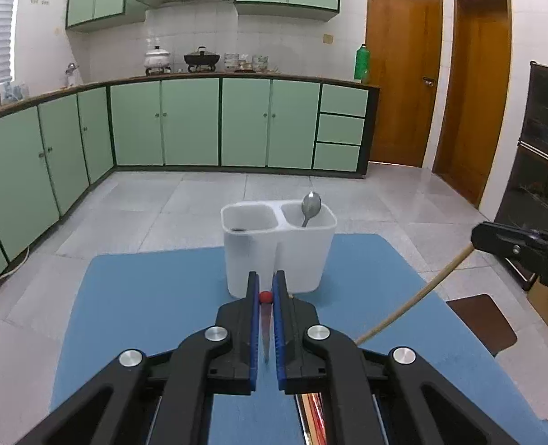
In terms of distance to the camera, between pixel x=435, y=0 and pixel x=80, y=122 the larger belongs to pixel x=435, y=0.
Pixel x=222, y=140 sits 2.02 m from the camera.
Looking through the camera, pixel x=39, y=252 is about 1.09 m away.
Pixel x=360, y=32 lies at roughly 2.02 m from the camera.
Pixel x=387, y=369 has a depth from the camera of 0.07 m.
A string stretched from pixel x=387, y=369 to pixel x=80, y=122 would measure 2.04 m.
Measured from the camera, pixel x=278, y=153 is 2.09 m away.
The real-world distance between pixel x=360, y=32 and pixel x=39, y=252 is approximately 2.97 m.
